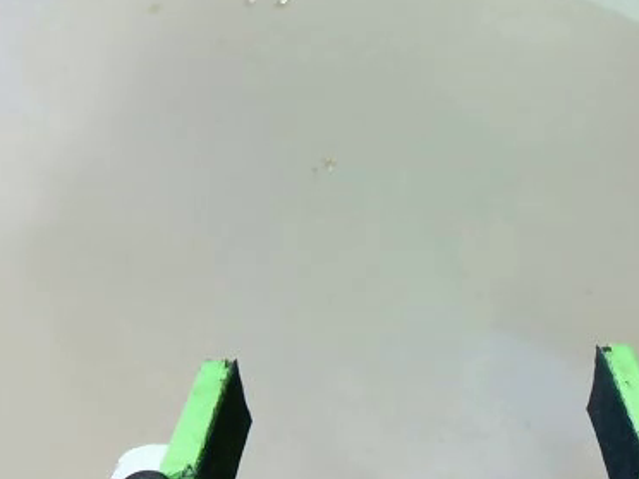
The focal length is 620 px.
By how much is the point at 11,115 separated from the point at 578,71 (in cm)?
44.7

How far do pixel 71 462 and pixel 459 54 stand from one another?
332mm

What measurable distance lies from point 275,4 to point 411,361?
301 millimetres

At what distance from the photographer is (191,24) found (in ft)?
1.556

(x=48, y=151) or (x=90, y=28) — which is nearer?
(x=48, y=151)

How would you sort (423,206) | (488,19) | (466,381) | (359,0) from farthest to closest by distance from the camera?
(359,0) → (488,19) → (423,206) → (466,381)

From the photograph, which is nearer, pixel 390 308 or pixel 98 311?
pixel 390 308

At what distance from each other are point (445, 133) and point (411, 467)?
185 mm

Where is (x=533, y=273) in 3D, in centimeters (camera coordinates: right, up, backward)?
(10.2, -1.7, -28.7)

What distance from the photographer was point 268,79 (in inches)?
16.17

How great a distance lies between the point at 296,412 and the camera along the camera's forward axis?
28.8 centimetres

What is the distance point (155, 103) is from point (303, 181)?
0.485ft

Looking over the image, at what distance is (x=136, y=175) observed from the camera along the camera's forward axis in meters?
0.401

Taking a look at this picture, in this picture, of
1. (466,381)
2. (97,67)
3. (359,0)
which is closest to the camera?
(466,381)

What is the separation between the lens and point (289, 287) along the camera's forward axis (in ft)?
1.065

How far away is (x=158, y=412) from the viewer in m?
0.309

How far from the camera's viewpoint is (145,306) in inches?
13.60

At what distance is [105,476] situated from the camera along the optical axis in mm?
298

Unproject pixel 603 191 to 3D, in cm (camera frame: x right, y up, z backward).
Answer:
(14.5, 2.4, -29.7)

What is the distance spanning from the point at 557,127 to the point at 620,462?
25.4 centimetres

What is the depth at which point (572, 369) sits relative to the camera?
10.18 inches

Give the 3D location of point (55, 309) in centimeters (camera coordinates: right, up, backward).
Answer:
(-16.4, -4.4, -36.4)

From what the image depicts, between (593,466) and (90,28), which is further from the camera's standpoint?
(90,28)
